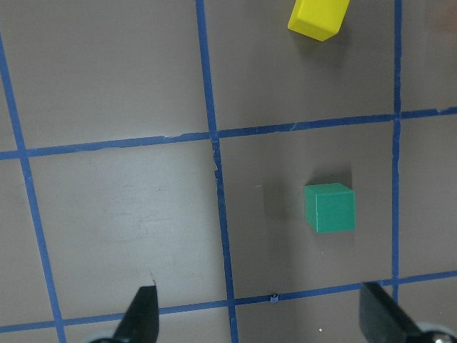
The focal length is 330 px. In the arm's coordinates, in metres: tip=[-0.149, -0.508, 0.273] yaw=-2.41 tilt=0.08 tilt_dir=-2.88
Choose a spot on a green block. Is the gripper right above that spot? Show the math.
Green block: at (330, 201)
Where the gripper would land: (226, 185)
Gap right in the image ≈ 0.123 m
Gap up in the image ≈ -0.016 m
Image right, in the arm's axes = (cos(yaw), sin(yaw)) = (cos(-2.41), sin(-2.41)) = (-0.744, -0.668)
Image up, in the arm's axes = (-sin(yaw), cos(yaw)) = (0.668, -0.744)
Move = gap right · image right + gap up · image up = 0.123 · (-0.744, -0.668) + (-0.016) · (0.668, -0.744) = (-0.102, -0.070) m
New position = tip + move = (-0.149, -0.508) + (-0.102, -0.070) = (-0.251, -0.578) m
Length of the move = √((-0.102)² + (-0.070)²) = 0.124 m
Lined up (within 0.02 m)? 0.124 ≥ 0.02, so no
